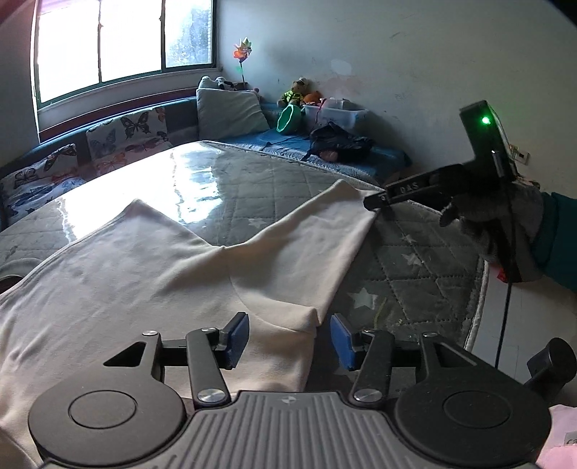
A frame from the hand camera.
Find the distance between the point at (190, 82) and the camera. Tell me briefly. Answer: Roughly 235.2 centimeters from the viewpoint.
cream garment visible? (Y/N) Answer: Y.
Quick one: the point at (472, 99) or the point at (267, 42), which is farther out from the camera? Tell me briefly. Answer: The point at (267, 42) sits farther back.
